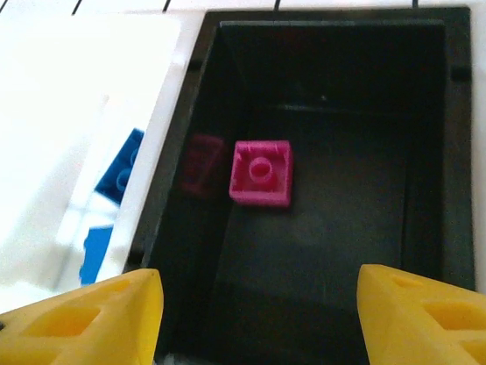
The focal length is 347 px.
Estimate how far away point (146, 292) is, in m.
0.082
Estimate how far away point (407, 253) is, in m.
0.174
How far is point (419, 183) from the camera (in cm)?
17.7
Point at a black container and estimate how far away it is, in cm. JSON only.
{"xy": [434, 164], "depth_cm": 13.1}
